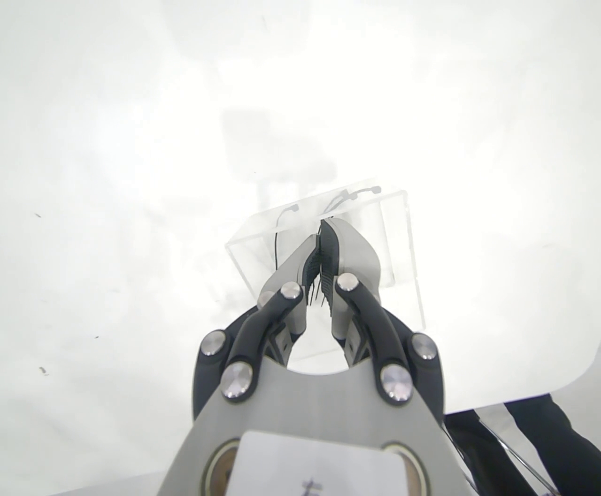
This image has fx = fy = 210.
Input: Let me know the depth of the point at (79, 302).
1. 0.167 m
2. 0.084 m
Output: 1
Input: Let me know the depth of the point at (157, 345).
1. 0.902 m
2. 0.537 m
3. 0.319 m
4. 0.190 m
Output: 4
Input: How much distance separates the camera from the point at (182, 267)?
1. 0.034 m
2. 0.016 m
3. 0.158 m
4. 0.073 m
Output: 3
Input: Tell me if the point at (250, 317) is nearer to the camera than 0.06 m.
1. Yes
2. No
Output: 2
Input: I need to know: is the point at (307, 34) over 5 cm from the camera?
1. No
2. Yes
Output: 2
